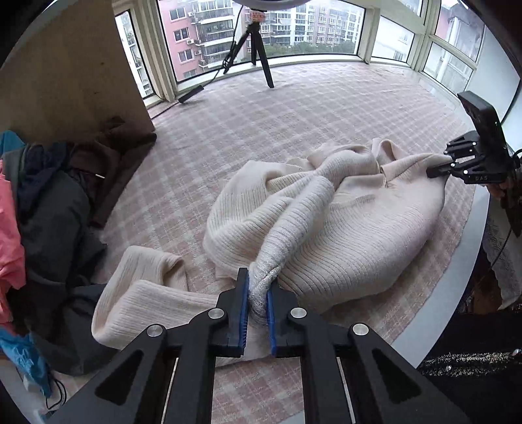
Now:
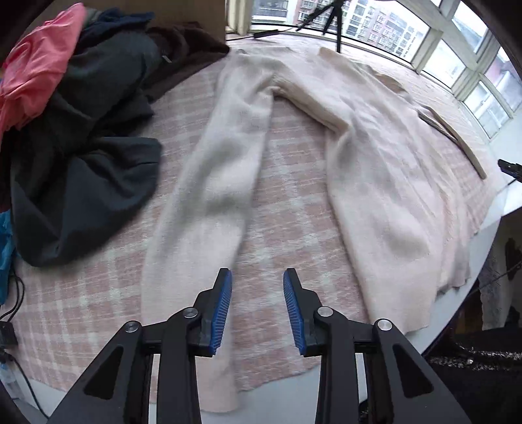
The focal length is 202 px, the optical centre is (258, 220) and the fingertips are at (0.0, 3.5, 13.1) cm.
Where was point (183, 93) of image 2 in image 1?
[123, 213]
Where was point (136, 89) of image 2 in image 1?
[84, 232]
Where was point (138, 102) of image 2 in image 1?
[90, 242]
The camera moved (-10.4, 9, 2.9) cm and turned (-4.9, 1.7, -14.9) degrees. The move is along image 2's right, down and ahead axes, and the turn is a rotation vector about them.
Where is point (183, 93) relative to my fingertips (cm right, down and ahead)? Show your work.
Same point in image 1: (123, 213)
Lens distortion: too large to triangulate
Depth by eye ≈ 22.8 cm
Right of the camera ≈ -10.6 cm
Down from the camera ≈ -17.9 cm
From the fingertips = (right, down, depth) - fingertips = (-10.6, -17.9, 22.8) - (0.0, 3.5, 13.1) = (-10.6, -21.4, 9.7) cm
If I closed now, would that point be between the fingertips? no
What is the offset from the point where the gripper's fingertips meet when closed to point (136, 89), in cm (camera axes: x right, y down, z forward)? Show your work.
Same point in image 1: (84, 232)
Lens distortion: too large to triangulate
Depth by eye ≈ 16.5 cm
Right of the camera ≈ -14.2 cm
Down from the camera ≈ -15.3 cm
From the fingertips = (right, down, depth) - fingertips = (-14.2, -15.3, 16.5) - (0.0, 3.5, 13.1) = (-14.2, -18.8, 3.4) cm
If I closed now, would that point be between the fingertips? no
